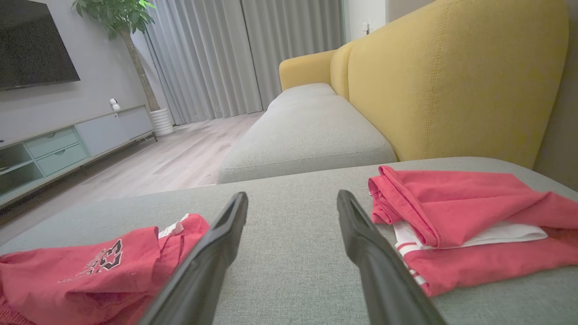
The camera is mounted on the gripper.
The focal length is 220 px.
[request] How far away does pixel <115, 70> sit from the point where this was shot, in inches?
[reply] 111.9 in.
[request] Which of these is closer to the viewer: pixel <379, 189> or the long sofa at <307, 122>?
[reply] Pixel <379, 189>.
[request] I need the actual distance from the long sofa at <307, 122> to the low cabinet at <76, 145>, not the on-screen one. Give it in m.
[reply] 2.279 m.
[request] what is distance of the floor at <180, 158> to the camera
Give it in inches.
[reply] 82.7 in.
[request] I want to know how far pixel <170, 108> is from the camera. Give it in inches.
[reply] 154.2 in.
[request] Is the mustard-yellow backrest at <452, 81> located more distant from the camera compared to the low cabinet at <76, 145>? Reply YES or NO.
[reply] NO.
